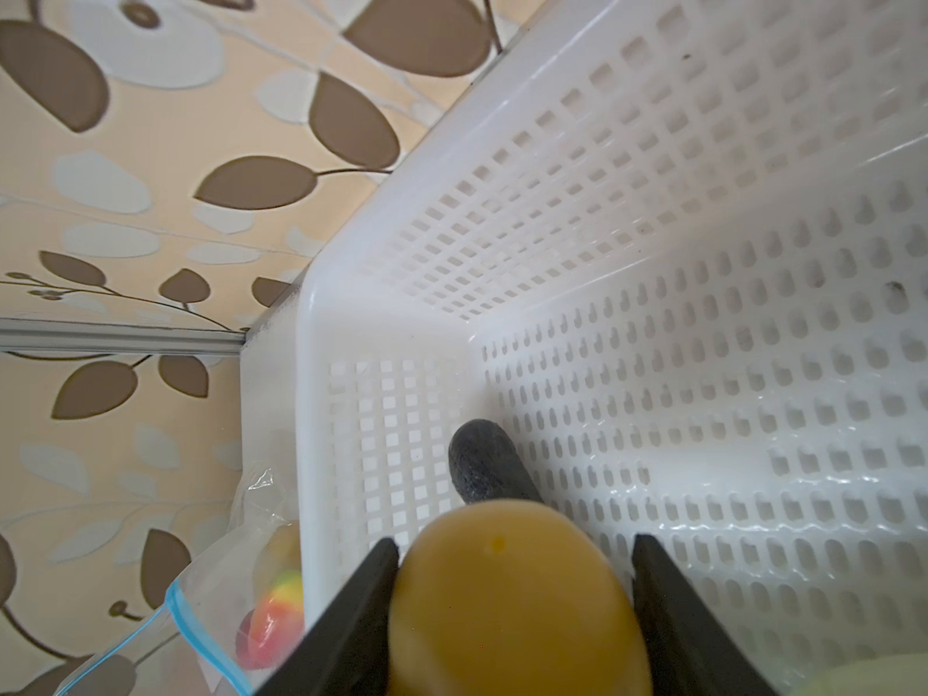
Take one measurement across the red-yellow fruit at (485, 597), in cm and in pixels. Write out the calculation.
Physical span ~ 4.6 cm
Endpoints: (392, 597), (627, 597)
Span in the image = 627 - 392 = 235 px
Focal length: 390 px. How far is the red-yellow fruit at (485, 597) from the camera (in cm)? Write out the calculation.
Distance = focal length * physical span / span in the image = 390 * 4.6 / 235 = 7.6 cm
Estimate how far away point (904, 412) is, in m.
0.133
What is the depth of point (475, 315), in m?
0.267
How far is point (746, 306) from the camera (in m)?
0.166
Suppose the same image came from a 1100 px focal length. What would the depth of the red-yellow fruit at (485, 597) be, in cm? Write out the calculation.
Distance = focal length * physical span / span in the image = 1100 * 4.6 / 235 = 21.5 cm
